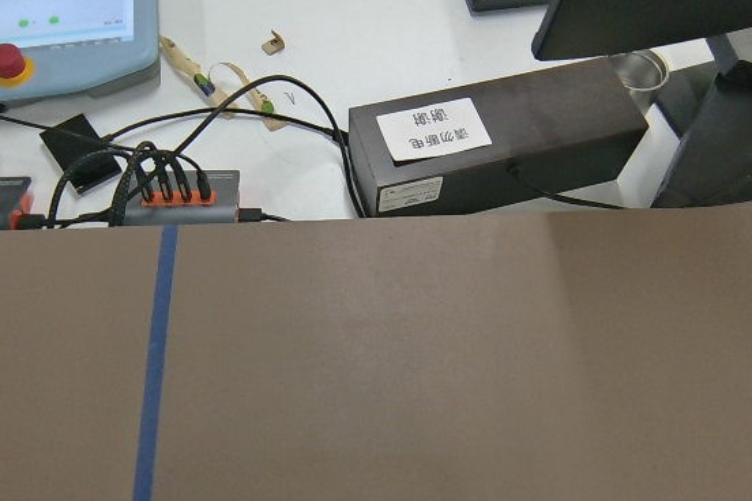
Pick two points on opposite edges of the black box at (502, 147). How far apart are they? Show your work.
True size ≈ 10.0 cm
Endpoints: (489, 81), (513, 202)
Apparent size = √((513 − 489)² + (202 − 81)²) = 123 px
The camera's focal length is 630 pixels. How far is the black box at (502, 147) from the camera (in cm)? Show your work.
Depth = focal length × true size ÷ apparent size = 630 × 10.0 ÷ 123 = 51.2 cm
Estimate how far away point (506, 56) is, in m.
0.619
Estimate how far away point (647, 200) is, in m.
0.550
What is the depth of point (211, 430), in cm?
35.2
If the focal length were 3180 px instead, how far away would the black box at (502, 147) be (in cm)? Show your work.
Depth = focal length × true size ÷ apparent size = 3180 × 10.0 ÷ 123 = 258.5 cm
